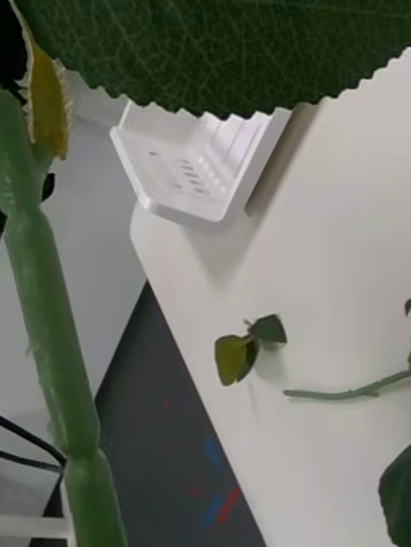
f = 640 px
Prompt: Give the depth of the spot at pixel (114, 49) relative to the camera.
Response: 6.8 centimetres

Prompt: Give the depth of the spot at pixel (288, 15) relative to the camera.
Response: 6.8 centimetres

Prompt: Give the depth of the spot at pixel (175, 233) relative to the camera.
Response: 92.9 centimetres

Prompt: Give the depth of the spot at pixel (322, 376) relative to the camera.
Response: 57.1 centimetres

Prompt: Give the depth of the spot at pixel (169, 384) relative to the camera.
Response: 255.4 centimetres

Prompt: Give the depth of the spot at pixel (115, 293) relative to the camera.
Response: 287.2 centimetres

